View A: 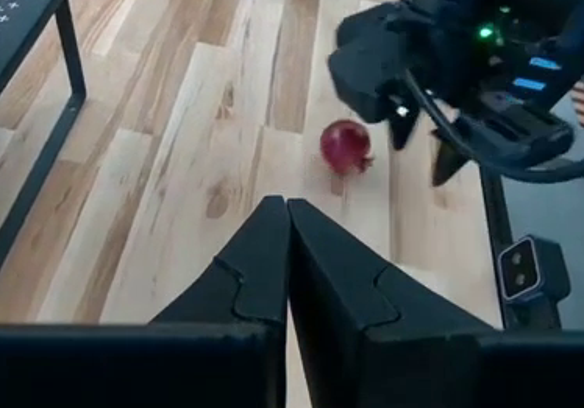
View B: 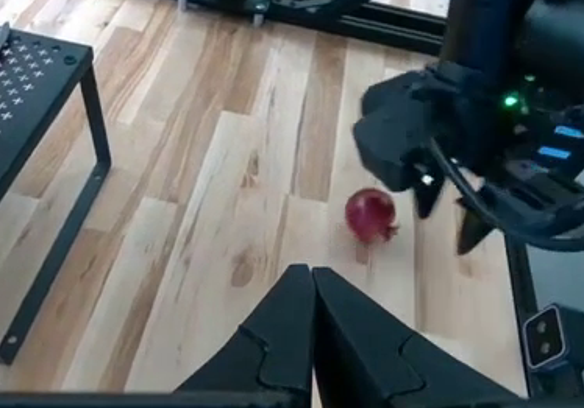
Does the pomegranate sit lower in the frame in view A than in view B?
No
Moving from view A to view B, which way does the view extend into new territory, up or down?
Up
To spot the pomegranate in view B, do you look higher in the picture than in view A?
No
